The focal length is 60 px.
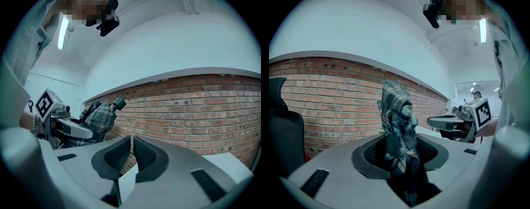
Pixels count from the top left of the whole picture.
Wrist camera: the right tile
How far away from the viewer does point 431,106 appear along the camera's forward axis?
4.336 feet

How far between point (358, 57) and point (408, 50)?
622 millimetres

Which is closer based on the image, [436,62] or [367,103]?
[367,103]

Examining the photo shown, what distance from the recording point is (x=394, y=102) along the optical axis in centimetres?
10.1

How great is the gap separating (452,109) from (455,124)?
2.891 m

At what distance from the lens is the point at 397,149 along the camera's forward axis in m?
0.082

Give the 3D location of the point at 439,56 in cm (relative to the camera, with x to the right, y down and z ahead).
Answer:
(122.1, -148.4, 142.3)

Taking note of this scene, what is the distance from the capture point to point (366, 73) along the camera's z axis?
1.712 feet

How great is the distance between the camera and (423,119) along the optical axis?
1120 millimetres

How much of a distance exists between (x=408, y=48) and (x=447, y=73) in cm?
230.0

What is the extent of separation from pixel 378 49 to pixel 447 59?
309.5 cm

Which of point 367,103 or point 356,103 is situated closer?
point 356,103

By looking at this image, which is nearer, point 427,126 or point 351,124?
point 351,124

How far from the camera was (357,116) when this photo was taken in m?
0.491

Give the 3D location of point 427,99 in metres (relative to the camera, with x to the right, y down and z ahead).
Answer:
(0.550, -0.086, 1.180)

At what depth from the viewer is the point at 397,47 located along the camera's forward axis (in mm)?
544

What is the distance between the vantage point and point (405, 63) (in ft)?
2.044
